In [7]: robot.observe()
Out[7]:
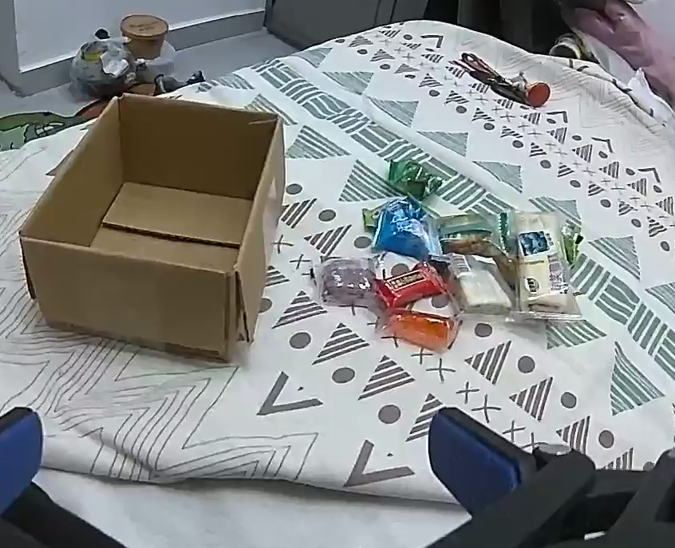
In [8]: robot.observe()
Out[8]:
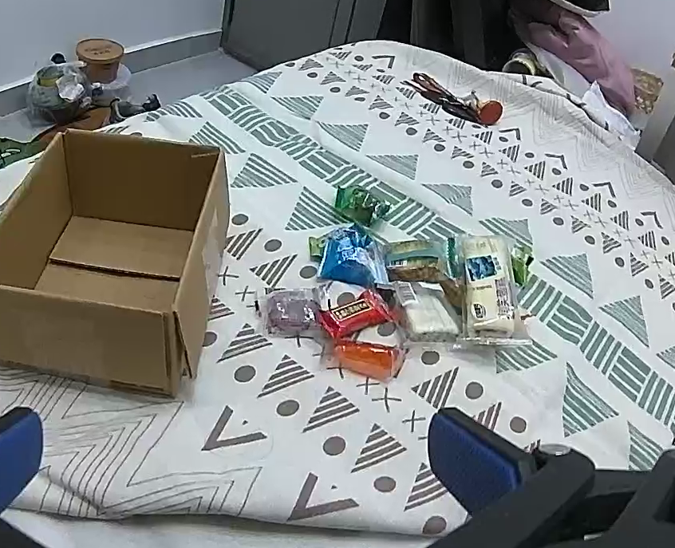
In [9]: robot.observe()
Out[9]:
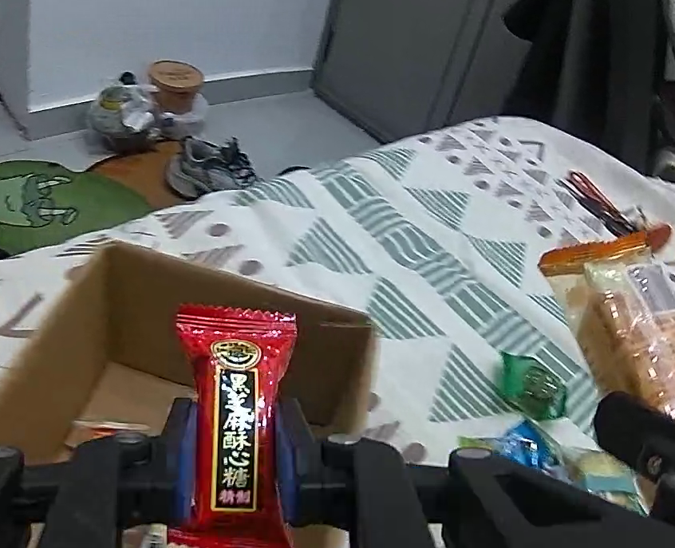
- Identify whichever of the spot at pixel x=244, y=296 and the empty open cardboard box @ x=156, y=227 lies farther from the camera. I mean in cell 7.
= empty open cardboard box @ x=156, y=227
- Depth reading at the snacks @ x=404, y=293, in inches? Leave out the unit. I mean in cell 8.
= 20.2
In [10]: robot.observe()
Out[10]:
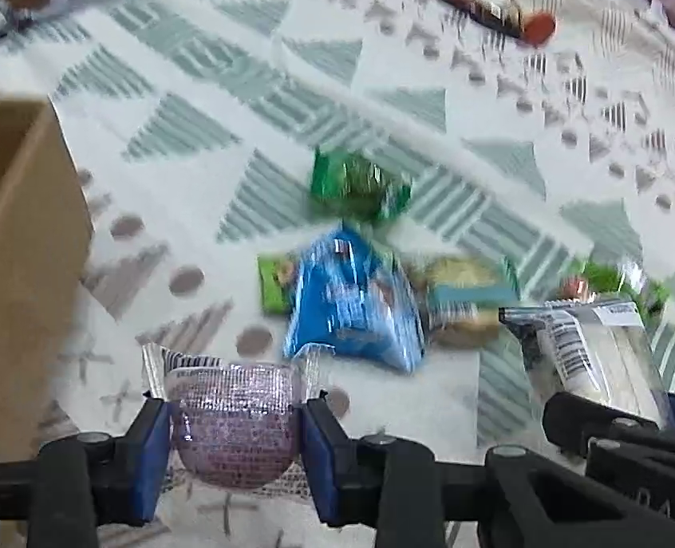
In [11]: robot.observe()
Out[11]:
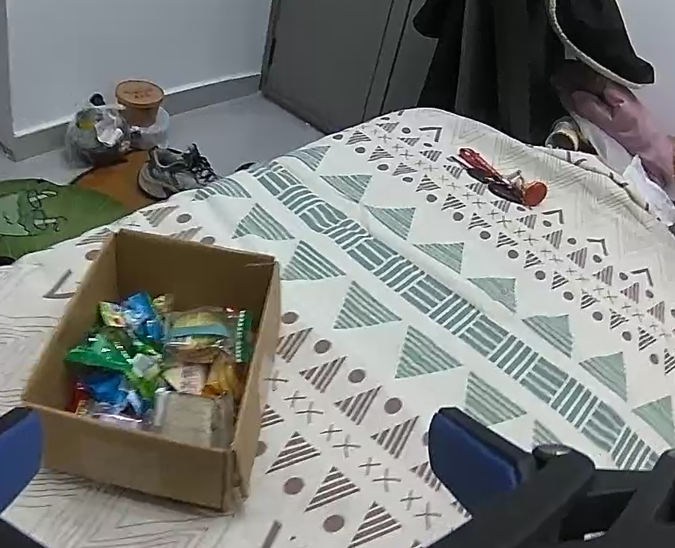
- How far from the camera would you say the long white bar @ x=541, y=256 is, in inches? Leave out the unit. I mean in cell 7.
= 20.1
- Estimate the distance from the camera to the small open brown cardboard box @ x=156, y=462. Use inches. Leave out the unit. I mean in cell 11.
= 14.8
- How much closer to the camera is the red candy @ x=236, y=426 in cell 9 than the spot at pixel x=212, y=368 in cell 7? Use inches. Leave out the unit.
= 11.2
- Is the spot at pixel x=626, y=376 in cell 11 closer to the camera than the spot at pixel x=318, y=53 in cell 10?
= no
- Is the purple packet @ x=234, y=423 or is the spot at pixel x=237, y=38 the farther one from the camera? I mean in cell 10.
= spot at pixel x=237, y=38
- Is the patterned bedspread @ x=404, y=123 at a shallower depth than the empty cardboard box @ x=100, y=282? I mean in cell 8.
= no
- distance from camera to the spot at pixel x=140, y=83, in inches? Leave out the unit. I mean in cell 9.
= 55.6
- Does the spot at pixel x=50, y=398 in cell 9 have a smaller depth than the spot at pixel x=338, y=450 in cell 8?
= yes
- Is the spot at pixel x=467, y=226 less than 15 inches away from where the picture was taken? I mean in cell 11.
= no
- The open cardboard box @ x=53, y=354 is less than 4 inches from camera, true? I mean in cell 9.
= no
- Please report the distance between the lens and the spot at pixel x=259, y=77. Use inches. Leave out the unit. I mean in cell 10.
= 16.3
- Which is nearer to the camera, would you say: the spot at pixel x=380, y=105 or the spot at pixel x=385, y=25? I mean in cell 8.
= spot at pixel x=380, y=105
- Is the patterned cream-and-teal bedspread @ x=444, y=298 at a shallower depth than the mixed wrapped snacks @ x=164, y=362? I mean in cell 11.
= no
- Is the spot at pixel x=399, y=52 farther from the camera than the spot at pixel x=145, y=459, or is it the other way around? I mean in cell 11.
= spot at pixel x=399, y=52
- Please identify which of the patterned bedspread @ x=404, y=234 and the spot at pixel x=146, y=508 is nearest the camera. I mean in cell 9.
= spot at pixel x=146, y=508
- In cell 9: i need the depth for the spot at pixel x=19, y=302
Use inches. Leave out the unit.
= 14.2
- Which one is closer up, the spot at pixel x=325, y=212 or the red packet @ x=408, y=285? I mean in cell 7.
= red packet @ x=408, y=285
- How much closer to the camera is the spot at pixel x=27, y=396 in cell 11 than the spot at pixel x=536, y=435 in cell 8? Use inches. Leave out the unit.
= 3.6
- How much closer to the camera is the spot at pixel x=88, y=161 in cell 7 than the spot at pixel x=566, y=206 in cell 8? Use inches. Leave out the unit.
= 11.5
